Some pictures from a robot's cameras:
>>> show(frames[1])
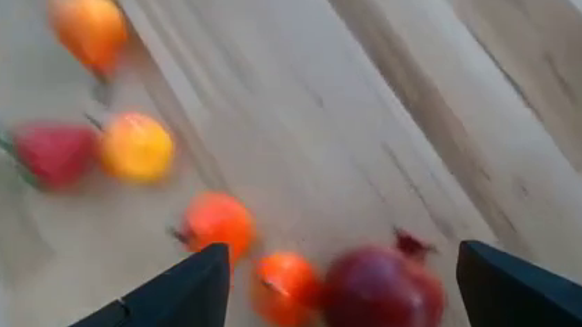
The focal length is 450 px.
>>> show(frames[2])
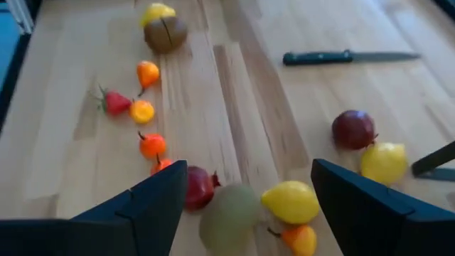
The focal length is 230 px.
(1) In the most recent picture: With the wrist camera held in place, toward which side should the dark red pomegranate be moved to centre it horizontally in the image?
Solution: left
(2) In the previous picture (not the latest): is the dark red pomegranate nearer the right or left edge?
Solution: right
